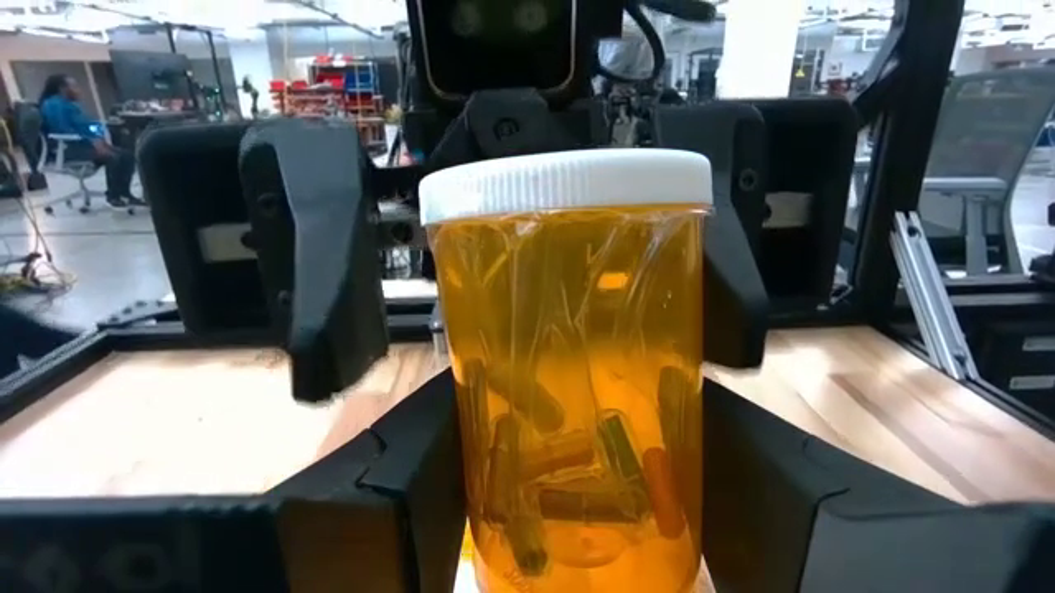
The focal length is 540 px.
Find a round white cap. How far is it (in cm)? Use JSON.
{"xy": [599, 178], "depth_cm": 7.2}
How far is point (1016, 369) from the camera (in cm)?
52.9
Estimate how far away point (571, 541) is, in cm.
7.7
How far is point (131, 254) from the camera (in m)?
3.894
